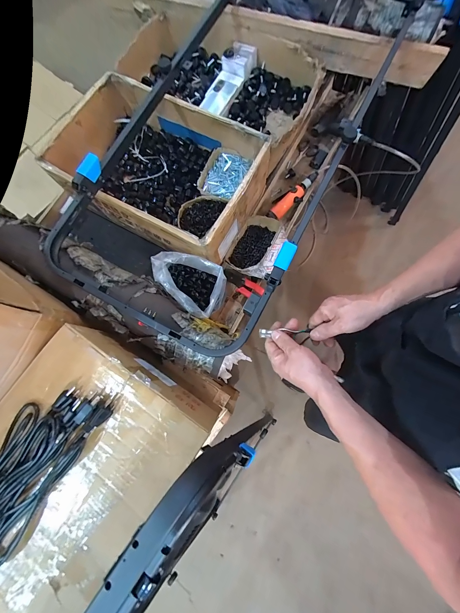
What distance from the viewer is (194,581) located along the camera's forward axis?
3.823ft

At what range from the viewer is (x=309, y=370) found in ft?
1.442

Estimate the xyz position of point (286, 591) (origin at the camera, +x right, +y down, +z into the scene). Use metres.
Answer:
(0.252, 1.268, 1.160)

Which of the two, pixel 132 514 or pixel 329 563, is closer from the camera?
pixel 132 514

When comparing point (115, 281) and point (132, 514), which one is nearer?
point (132, 514)

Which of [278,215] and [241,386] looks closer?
[278,215]

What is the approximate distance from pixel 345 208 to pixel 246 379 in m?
1.126

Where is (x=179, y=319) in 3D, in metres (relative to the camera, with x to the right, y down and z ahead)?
(-0.108, 0.027, 0.558)

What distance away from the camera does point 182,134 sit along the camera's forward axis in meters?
0.825

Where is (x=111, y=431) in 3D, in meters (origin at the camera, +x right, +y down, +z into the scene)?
(-0.203, 0.215, 0.447)

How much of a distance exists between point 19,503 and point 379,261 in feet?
5.297

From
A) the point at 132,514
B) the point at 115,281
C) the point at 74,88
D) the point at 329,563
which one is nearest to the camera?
the point at 132,514

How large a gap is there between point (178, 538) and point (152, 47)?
52.25 inches

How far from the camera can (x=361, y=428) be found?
1.265ft

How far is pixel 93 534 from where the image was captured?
413mm

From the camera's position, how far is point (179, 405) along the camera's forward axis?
466 millimetres

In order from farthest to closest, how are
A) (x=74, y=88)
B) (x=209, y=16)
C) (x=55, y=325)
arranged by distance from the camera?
(x=74, y=88) > (x=209, y=16) > (x=55, y=325)

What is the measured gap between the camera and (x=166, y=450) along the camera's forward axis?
43.5cm

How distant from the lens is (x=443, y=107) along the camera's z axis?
0.914m

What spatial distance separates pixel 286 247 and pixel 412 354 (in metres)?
0.270

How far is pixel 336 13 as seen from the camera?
80.3 centimetres

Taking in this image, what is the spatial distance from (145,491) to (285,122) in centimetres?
107.9

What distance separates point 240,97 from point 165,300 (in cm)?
74.7
